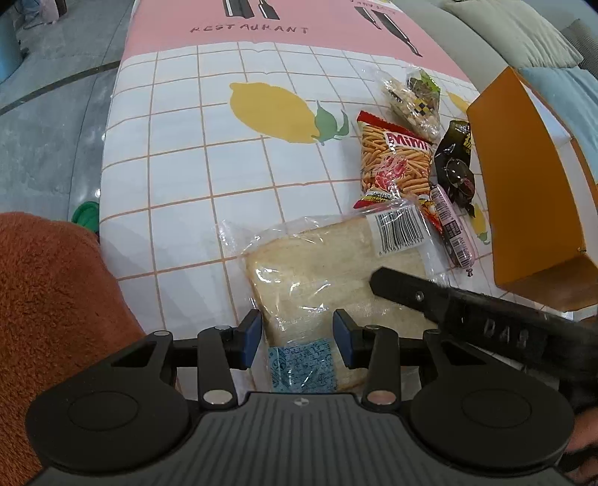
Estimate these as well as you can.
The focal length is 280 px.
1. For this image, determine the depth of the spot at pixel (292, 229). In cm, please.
20.1 cm
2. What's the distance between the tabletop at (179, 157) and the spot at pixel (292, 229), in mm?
107 mm
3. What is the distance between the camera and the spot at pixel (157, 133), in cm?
19.8 cm
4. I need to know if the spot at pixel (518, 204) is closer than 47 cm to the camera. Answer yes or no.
Yes
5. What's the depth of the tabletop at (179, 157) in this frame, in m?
0.197 m
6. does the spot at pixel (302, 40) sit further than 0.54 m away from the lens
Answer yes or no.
No
